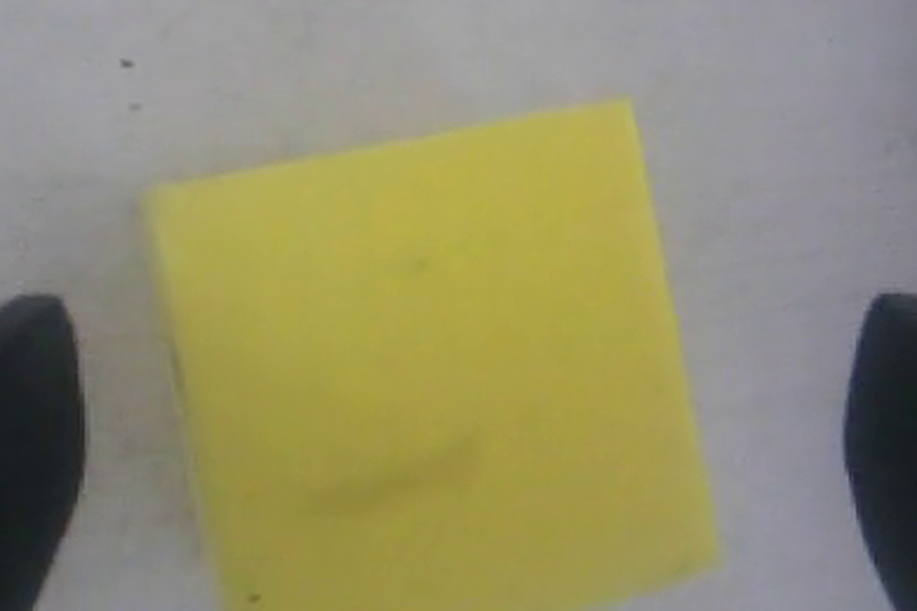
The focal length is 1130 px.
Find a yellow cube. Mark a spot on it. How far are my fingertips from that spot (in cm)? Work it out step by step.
Where the fingertips would meet: pixel (468, 415), depth ≈ 12.1 cm
Yellow cube: pixel (443, 426), depth ≈ 13.0 cm
Forward = object depth − fingertip depth = 13.0 − 12.1 = 0.9 cm
Right of the fingertips ≈ -0.3 cm
Down from the fingertips ≈ 0.3 cm
Distance = √(forward² + right² + down²) = √(0.9² + (-0.3)² + 0.3²) = 1.0 cm
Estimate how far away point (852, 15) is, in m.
0.22
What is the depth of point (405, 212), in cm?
13.0
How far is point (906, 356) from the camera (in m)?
0.11
